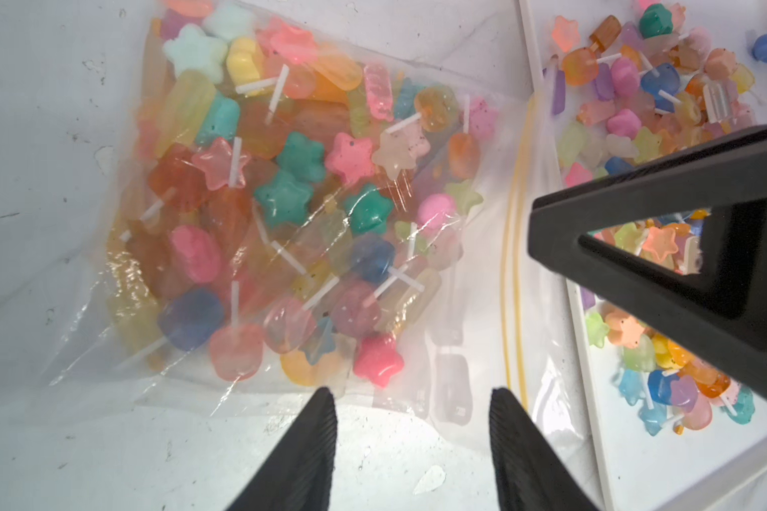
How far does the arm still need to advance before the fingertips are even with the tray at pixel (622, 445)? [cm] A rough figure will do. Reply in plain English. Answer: 7 cm in the pointing direction.
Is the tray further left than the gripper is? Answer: Nope
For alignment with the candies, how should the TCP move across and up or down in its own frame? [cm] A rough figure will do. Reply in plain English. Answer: Slide 6 cm to the left and 3 cm up.
